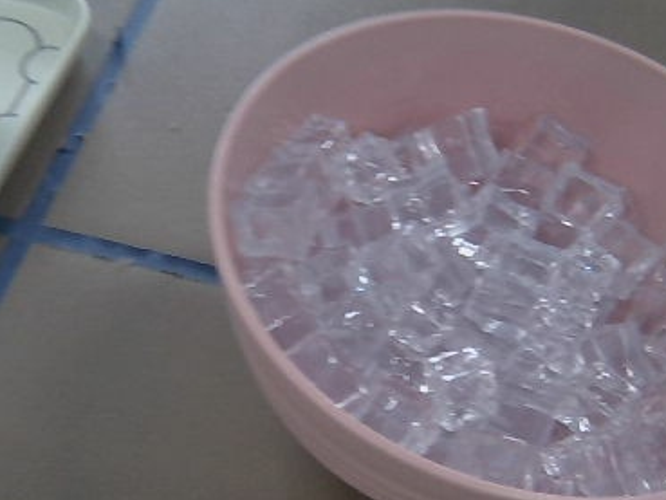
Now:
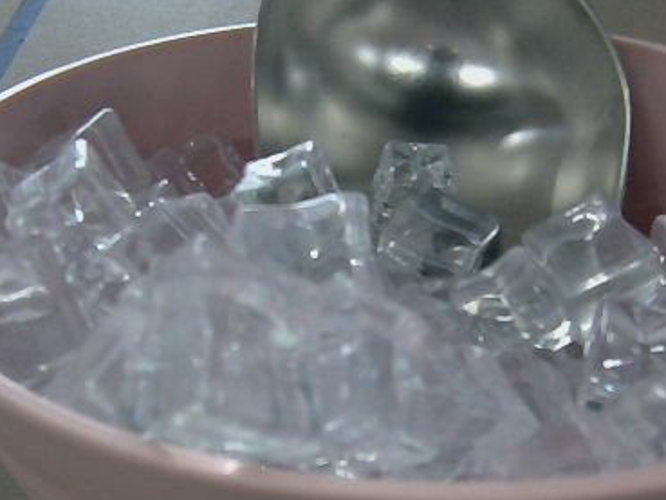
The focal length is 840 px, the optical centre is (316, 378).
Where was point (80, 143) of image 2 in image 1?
moved
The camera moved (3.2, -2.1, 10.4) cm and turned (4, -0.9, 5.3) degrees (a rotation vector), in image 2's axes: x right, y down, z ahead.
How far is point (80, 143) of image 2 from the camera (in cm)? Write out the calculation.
In image 1: it moved, so can't triangulate
Depth ≈ 19.0 cm
